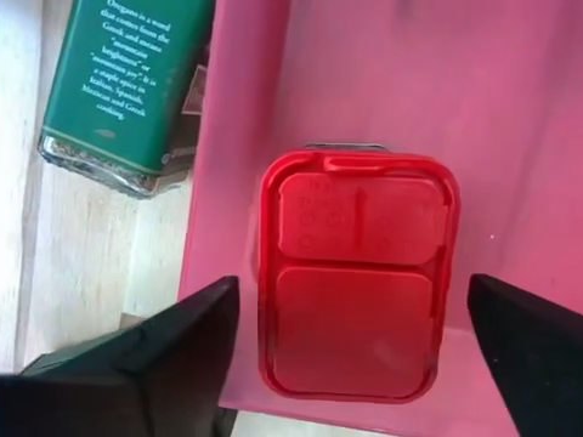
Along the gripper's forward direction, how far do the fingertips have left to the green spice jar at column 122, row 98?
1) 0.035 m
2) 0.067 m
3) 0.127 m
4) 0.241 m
1) 0.035 m
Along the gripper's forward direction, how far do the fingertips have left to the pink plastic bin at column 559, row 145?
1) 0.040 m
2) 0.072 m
2) 0.072 m
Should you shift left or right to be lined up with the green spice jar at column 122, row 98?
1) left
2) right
1) left
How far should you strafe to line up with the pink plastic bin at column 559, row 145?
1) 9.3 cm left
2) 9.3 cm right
2) 9.3 cm right
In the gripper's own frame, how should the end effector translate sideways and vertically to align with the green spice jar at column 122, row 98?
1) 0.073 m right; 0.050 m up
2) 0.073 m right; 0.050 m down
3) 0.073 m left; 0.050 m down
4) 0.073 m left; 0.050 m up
4) 0.073 m left; 0.050 m up
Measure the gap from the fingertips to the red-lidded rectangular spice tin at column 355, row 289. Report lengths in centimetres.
1.5 cm
